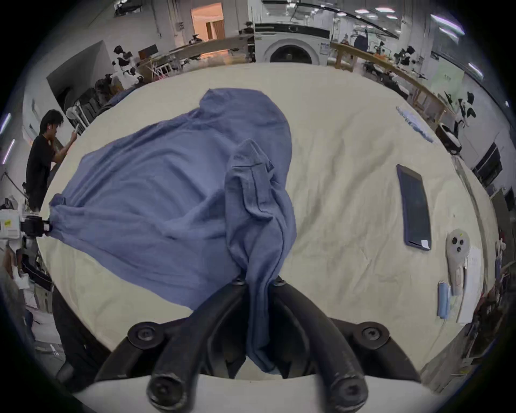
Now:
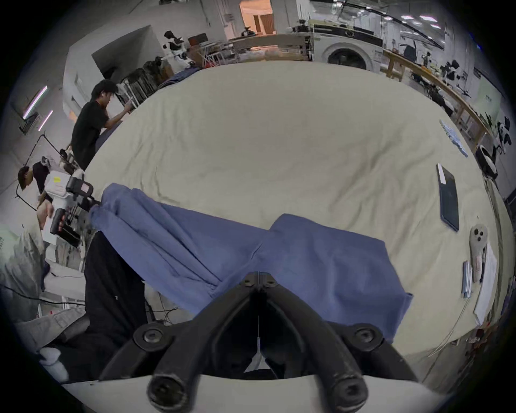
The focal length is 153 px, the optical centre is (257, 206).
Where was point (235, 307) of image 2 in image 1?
on the gripper
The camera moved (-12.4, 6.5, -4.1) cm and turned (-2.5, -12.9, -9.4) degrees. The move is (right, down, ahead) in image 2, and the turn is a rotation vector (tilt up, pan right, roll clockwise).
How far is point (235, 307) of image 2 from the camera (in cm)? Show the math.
In image 1: it moves with the camera, so can't triangulate
Estimated depth ~ 6.8 cm
